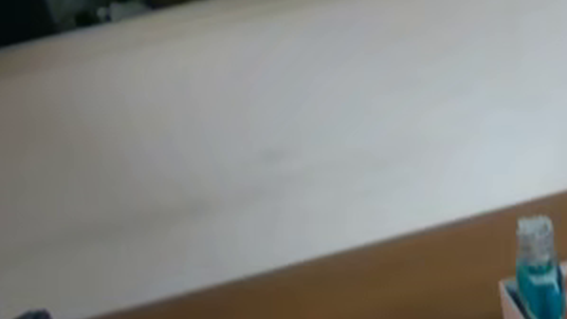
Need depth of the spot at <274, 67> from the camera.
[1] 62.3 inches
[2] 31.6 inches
[2]

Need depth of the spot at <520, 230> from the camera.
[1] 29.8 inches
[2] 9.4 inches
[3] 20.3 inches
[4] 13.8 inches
[3]

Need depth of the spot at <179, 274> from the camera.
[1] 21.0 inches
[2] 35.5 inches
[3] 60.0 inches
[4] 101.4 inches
[2]

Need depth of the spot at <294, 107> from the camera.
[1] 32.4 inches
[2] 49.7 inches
[1]

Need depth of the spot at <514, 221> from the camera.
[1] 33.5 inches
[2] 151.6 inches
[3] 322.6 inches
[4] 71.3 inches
[1]

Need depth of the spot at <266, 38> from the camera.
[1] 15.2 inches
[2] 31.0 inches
[2]

